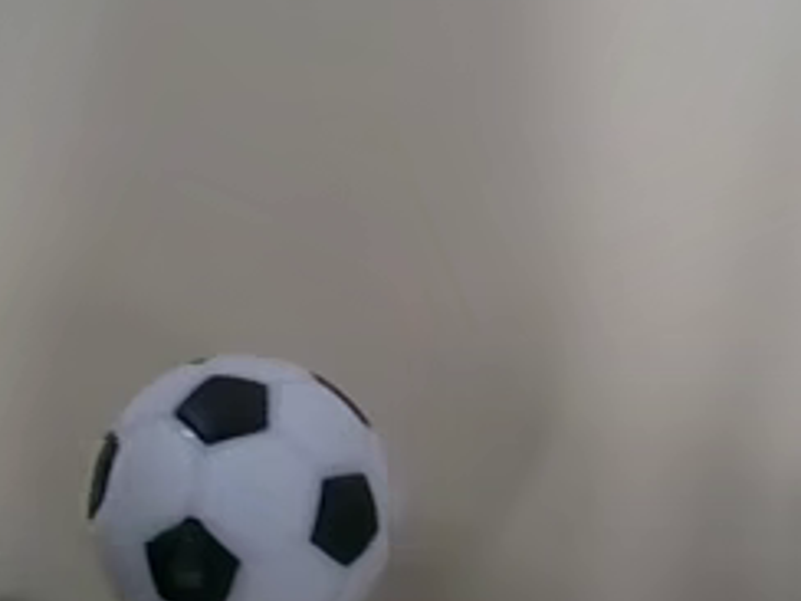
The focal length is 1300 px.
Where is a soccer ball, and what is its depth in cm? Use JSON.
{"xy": [238, 494], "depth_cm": 8.2}
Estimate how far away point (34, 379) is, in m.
0.106
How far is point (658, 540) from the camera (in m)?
0.108
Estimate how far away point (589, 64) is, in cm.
11.9
